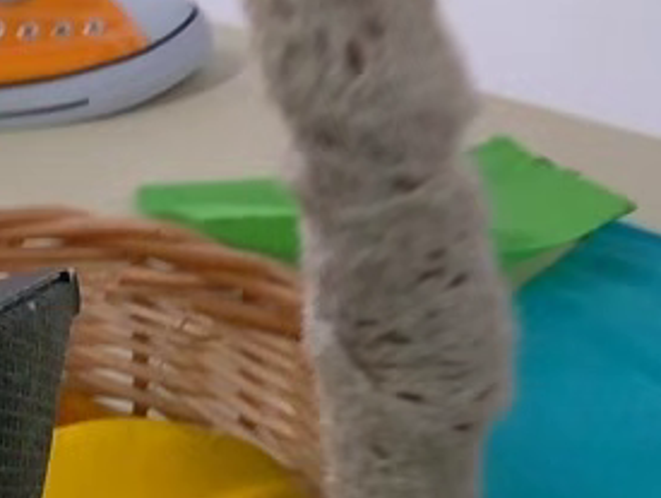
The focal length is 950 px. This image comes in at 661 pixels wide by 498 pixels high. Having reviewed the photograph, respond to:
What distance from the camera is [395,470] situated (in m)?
0.089

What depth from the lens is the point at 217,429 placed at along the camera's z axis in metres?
0.234

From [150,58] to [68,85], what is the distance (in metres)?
0.054

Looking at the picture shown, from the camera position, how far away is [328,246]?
8.3cm

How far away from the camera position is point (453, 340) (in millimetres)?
85

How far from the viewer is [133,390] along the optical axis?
9.51 inches

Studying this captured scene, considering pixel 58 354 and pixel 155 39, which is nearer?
pixel 58 354

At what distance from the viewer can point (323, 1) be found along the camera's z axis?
7.5 centimetres

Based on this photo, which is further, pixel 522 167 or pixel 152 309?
pixel 522 167

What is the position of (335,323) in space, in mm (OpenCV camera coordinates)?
(0, 7, 85)

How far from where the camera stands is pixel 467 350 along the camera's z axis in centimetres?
8.6

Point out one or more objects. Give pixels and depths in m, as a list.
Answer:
- white-wrapped handle [378, 292]: 0.083 m

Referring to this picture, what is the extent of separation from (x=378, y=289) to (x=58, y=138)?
0.467 m

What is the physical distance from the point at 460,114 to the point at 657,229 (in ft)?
1.205

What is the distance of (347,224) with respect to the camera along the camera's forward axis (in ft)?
0.267

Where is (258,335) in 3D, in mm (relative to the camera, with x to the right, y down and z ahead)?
(-17, 20, 220)

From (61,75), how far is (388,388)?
498 millimetres
